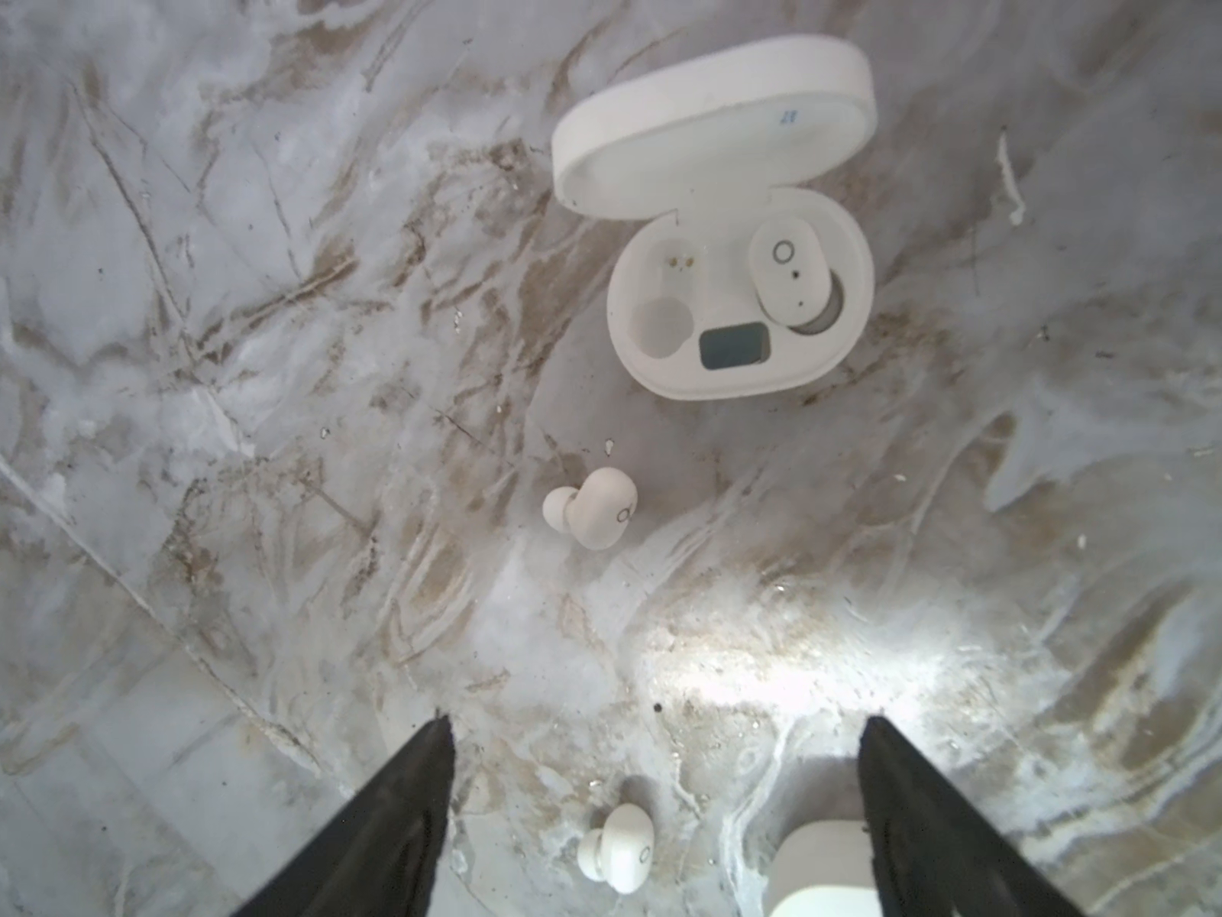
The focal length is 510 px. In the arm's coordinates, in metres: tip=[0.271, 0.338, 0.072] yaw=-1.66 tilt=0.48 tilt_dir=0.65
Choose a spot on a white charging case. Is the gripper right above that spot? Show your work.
White charging case: at (696, 335)
Where the gripper would land: (713, 622)
Gap right in the image ≈ 0.000 m
Gap up in the image ≈ 0.072 m
Image right, in the arm's axes = (cos(yaw), sin(yaw)) = (cos(-1.66), sin(-1.66)) = (-0.089, -0.996)
Image up, in the arm's axes = (-sin(yaw), cos(yaw)) = (0.996, -0.089)
Move = gap right · image right + gap up · image up = 0.000 · (-0.089, -0.996) + 0.072 · (0.996, -0.089) = (0.072, -0.006) m
New position = tip + move = (0.271, 0.338) + (0.072, -0.006) = (0.343, 0.332) m
Distance to move = √(0.072² + (-0.006)²) = 0.072 m
Lined up (within 0.02 m)? 0.072 ≥ 0.02, so no
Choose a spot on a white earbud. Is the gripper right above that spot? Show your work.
White earbud: at (589, 510)
Where the gripper would land: (713, 622)
Gap right in the image ≈ -0.030 m
Gap up in the image ≈ 0.031 m
Image right, in the arm's axes = (cos(yaw), sin(yaw)) = (cos(-1.66), sin(-1.66)) = (-0.089, -0.996)
Image up, in the arm's axes = (-sin(yaw), cos(yaw)) = (0.996, -0.089)
Move = gap right · image right + gap up · image up = -0.030 · (-0.089, -0.996) + 0.031 · (0.996, -0.089) = (0.034, 0.027) m
New position = tip + move = (0.271, 0.338) + (0.034, 0.027) = (0.305, 0.365) m
Distance to move = √(0.034² + 0.027²) = 0.043 m
Lined up (within 0.02 m)? 0.043 ≥ 0.02, so no
